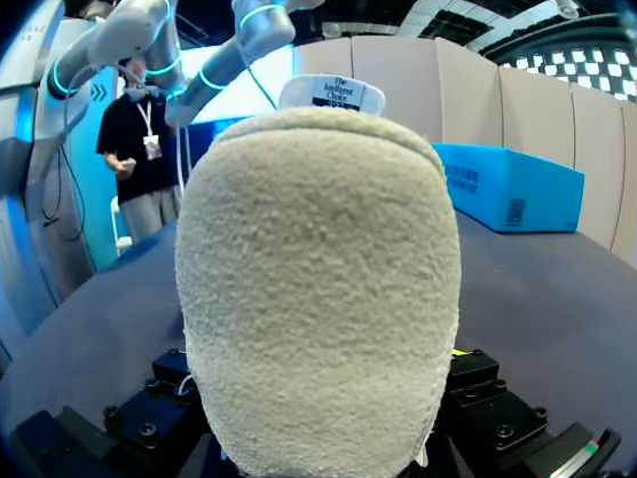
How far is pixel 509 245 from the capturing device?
0.273m

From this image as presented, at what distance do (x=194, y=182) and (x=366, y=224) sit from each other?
0.040 metres

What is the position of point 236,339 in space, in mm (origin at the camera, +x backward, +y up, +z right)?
(-45, -21, -17)

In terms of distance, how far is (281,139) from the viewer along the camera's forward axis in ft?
0.146

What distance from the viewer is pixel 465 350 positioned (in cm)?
12.7

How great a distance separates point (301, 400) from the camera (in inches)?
1.63

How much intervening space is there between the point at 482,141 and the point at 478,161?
5.776 feet

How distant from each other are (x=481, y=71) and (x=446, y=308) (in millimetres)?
2384

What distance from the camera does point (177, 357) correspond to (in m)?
0.072

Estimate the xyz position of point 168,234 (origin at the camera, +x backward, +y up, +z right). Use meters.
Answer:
(-0.395, 0.012, -0.283)

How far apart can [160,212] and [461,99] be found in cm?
216.8

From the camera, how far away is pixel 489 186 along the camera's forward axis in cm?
33.5

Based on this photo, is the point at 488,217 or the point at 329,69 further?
the point at 329,69

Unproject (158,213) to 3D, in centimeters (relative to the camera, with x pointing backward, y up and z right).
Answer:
(-102.8, 13.8, -81.1)

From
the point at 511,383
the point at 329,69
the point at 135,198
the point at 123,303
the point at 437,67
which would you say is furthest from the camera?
the point at 329,69

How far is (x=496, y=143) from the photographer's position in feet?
5.258

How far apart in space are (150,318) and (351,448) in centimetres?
20.8

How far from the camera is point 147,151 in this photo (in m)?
0.873

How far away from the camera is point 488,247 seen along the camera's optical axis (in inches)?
10.87

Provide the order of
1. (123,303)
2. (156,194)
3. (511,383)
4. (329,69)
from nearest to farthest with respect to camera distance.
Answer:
(511,383)
(123,303)
(156,194)
(329,69)

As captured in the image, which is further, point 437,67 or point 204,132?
point 204,132

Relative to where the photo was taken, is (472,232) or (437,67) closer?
(472,232)

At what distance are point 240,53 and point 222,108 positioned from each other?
142.1 cm
